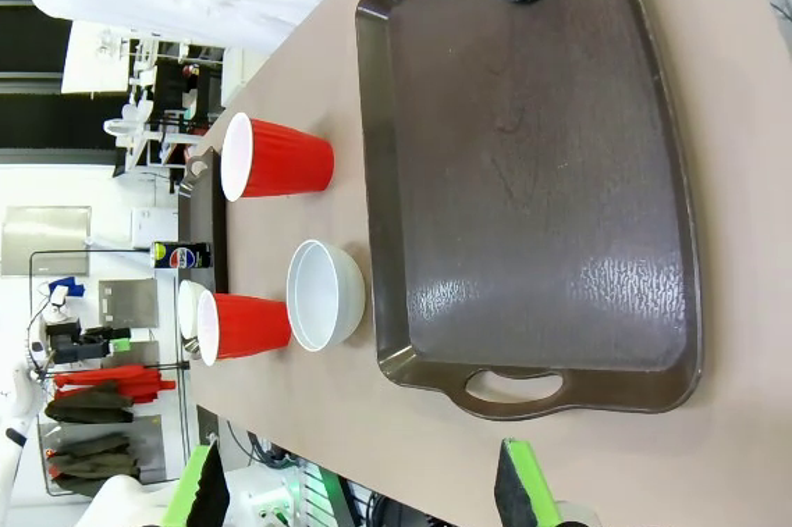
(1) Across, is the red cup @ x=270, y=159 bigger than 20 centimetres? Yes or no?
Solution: No.
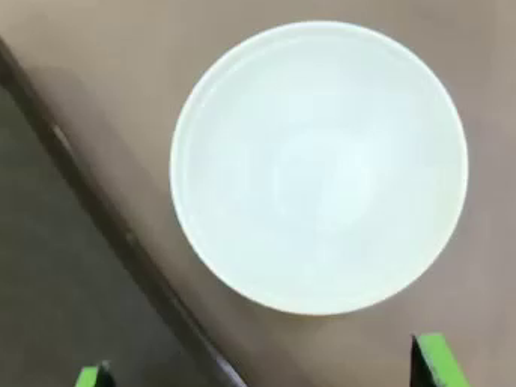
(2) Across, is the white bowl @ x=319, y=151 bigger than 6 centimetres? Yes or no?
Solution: Yes.
